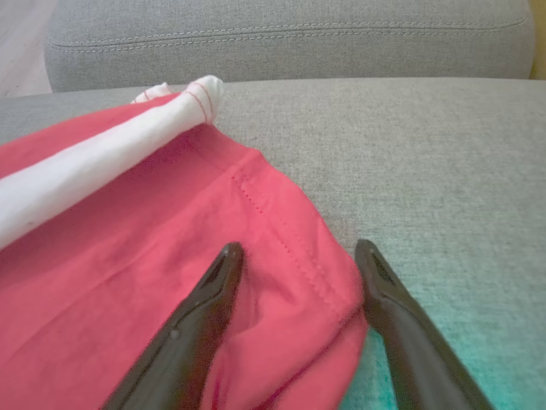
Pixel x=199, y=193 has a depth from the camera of 12 centimeters.
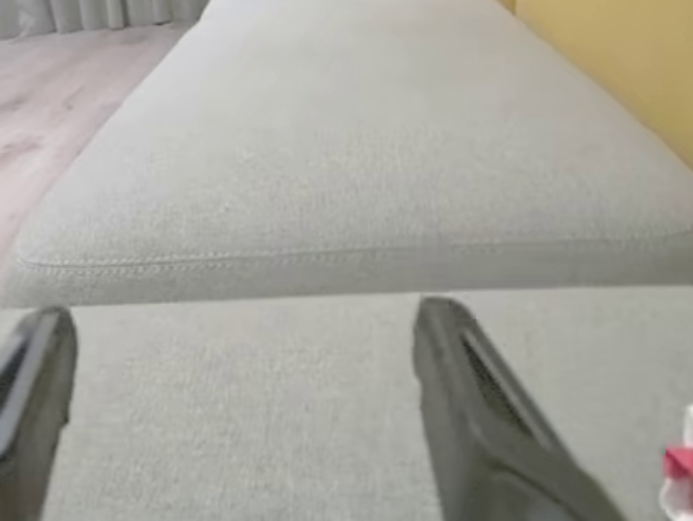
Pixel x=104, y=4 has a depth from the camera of 364 centimeters.
